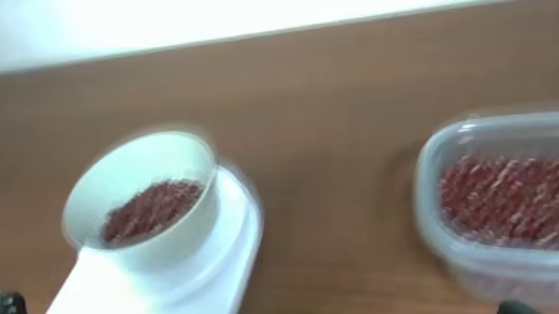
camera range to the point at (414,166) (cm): 42
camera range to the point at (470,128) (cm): 33
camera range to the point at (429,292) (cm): 33
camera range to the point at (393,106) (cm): 48
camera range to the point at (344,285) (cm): 35
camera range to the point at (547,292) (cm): 28
